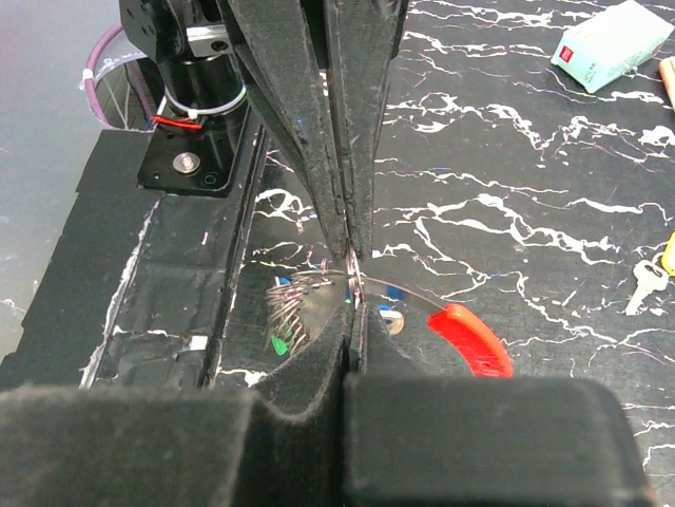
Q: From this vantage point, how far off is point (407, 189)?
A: 36.5 cm
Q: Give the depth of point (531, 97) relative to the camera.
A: 42.1 cm
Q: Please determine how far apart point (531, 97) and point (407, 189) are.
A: 17.0 cm
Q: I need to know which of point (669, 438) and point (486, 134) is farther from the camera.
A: point (486, 134)
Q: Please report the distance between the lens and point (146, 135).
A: 38.8 cm
